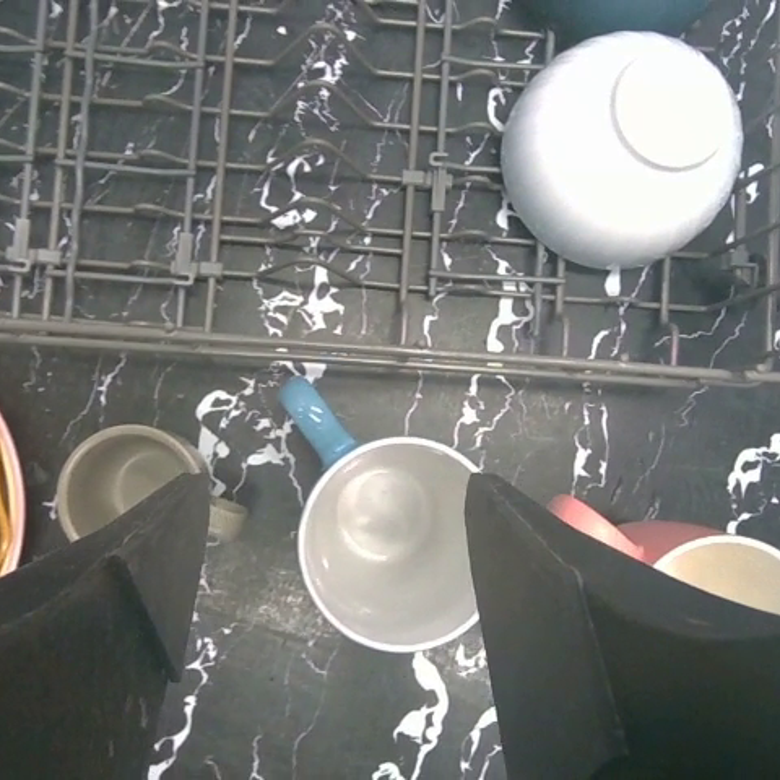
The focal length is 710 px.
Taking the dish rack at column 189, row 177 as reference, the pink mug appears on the right side in the photo.
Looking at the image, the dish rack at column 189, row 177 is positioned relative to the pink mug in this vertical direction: up.
